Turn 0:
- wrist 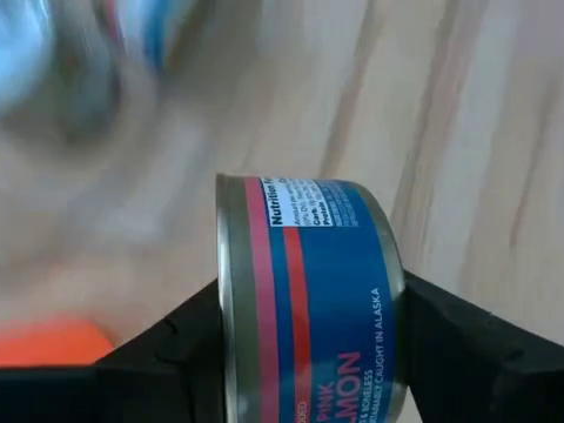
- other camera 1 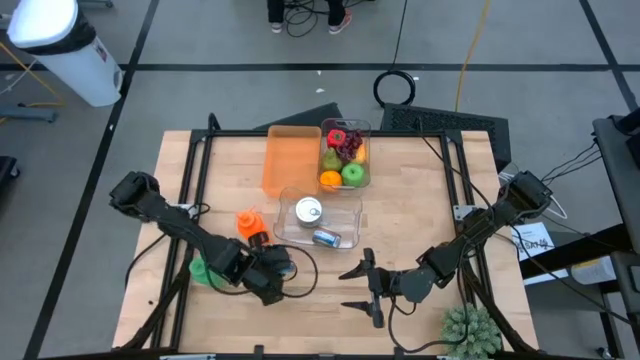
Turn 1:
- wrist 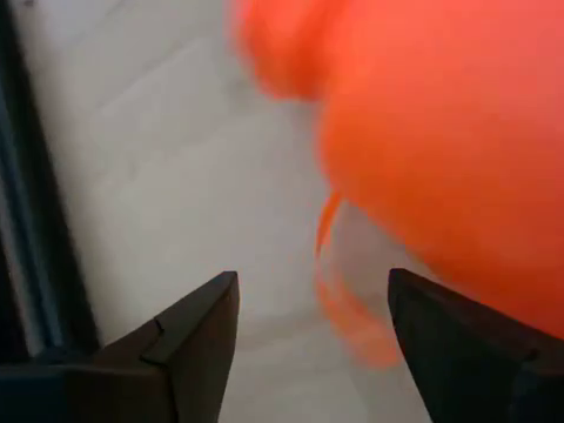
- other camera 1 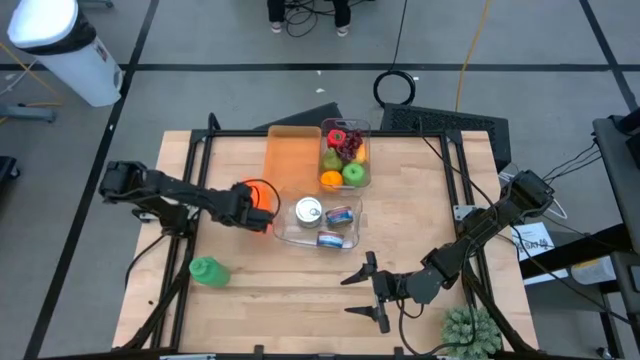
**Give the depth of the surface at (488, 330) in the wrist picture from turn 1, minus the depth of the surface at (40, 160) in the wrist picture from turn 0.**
-16.5cm

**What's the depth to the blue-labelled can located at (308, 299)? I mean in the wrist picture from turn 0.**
7.7cm

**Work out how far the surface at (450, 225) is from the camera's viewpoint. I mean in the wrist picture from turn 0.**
22.1cm

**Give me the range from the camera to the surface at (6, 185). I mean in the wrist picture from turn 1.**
20.1cm

